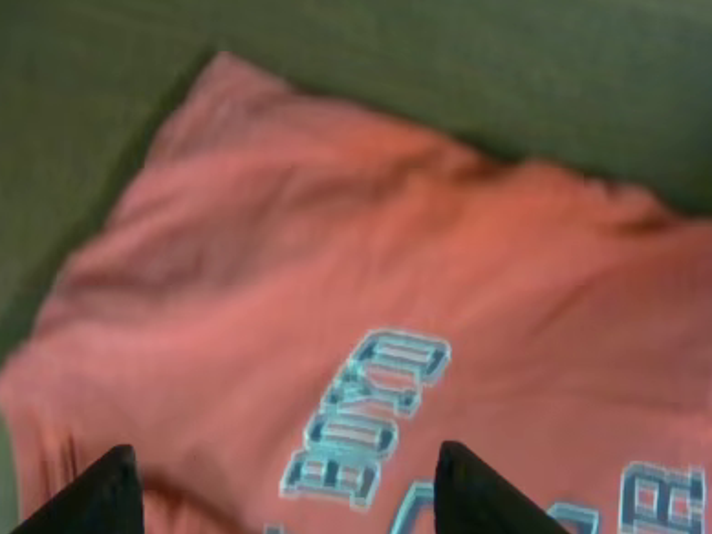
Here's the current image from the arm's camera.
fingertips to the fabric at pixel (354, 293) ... 8 inches.
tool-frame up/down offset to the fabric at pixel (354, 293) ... 3 inches down.
